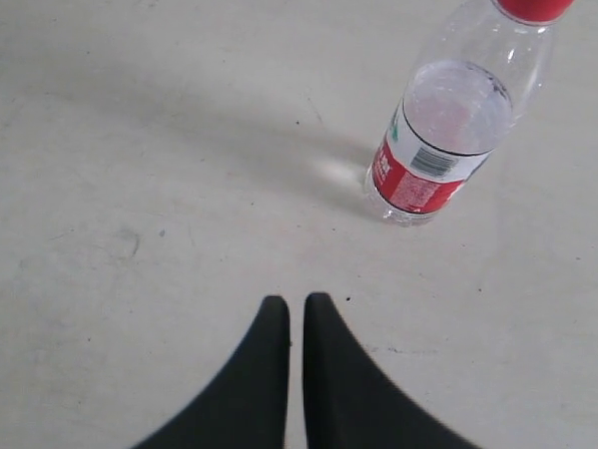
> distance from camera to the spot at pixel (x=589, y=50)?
Close to 18.7 inches.
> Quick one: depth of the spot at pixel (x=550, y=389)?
Looks like 14.0 inches.
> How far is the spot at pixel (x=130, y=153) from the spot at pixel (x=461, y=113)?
About 10.7 inches.
